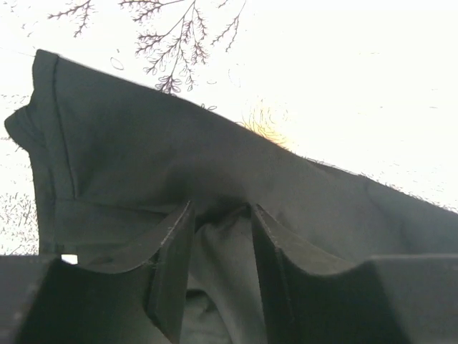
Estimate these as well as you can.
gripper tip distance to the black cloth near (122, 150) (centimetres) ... 6.0
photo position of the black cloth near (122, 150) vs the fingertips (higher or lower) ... higher
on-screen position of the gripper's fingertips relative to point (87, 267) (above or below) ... above
